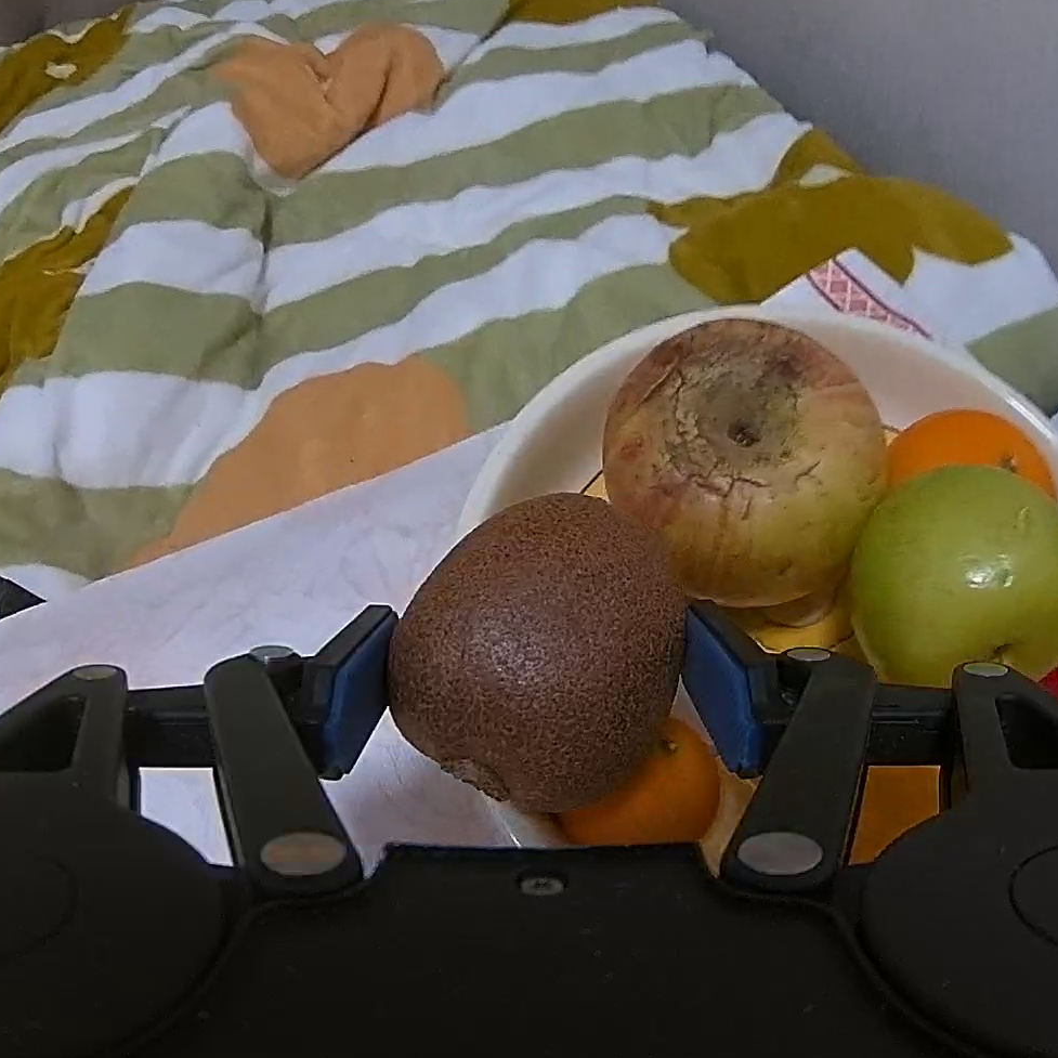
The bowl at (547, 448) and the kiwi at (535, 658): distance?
Straight-line distance, the bowl at (547, 448) to the kiwi at (535, 658): 0.098 m.

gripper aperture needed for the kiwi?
To fit around the kiwi, the fingers should spread 0.047 m.

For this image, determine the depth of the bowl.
Looking through the camera, the bowl is about 0.216 m away.

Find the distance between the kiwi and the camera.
The distance from the camera to the kiwi is 0.123 m.

